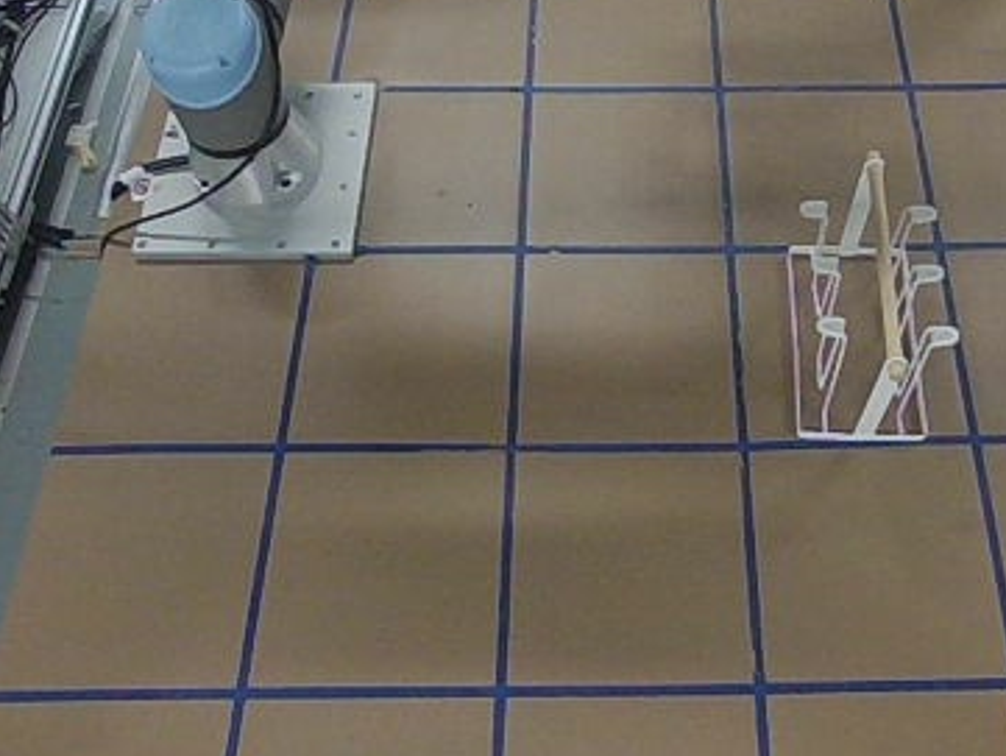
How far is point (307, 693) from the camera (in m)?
0.95
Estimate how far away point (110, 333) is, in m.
1.13
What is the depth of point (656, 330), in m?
1.13
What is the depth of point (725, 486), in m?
1.04
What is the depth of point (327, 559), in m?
1.01
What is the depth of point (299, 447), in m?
1.06
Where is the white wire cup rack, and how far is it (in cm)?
(862, 344), 111.5 cm
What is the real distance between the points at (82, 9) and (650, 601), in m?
2.01
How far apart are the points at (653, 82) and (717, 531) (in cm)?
58.5
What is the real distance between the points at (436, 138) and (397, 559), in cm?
52.0
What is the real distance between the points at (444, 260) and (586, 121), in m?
0.26
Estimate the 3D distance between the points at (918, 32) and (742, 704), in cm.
87.1
